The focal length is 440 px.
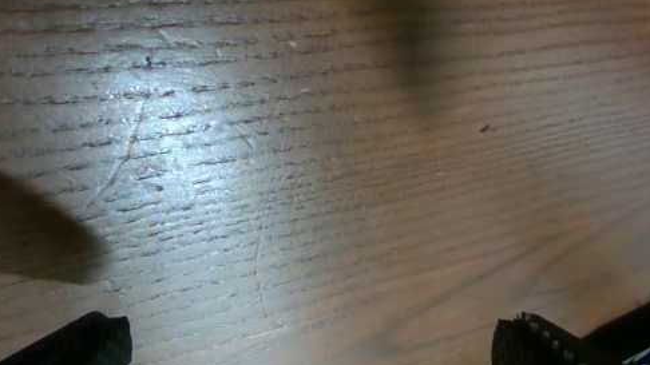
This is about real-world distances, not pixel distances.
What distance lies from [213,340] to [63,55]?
100 mm

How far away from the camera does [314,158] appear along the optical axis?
104mm

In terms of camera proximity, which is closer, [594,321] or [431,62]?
[431,62]

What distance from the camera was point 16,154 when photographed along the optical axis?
73 mm

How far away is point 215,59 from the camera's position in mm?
78

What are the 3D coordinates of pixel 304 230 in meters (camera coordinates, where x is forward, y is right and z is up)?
(0.121, -0.006, -0.013)

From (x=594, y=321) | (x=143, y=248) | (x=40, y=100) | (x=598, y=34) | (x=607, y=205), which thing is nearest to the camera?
(x=40, y=100)

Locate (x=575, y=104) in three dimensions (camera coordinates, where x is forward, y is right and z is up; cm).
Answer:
(13.8, 7.9, 2.4)

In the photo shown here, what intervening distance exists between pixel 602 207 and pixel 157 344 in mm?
200

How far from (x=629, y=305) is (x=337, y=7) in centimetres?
42.8

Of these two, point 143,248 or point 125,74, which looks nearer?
point 125,74

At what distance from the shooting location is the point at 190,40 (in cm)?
7.4

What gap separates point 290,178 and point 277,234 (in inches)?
0.76

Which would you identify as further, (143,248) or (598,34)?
(598,34)

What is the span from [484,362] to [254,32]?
29.9 centimetres

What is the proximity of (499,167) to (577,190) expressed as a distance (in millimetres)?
61

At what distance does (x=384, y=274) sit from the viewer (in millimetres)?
156

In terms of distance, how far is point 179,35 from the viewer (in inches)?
2.85

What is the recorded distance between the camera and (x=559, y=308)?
29.2 cm

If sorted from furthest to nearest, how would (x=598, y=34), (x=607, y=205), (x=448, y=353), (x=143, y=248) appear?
(x=448, y=353) > (x=607, y=205) > (x=598, y=34) > (x=143, y=248)

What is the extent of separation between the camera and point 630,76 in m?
0.142

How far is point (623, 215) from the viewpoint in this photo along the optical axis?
0.228 meters

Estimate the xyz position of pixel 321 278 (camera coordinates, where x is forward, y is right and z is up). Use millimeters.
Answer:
(141, -1, -31)
